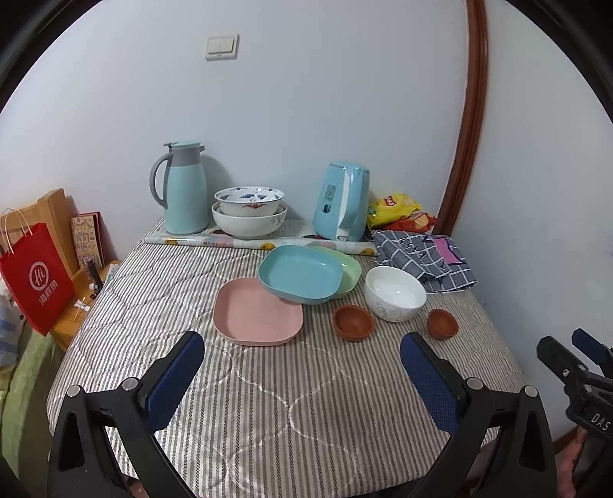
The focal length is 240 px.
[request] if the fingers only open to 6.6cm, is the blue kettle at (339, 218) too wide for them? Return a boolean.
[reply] true
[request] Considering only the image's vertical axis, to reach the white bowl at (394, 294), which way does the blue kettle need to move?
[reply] down
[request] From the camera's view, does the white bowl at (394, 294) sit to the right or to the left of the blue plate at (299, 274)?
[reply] right
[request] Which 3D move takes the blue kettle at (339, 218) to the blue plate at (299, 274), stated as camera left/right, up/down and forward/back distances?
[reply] 9.7cm left; 13.0cm down; 13.0cm back
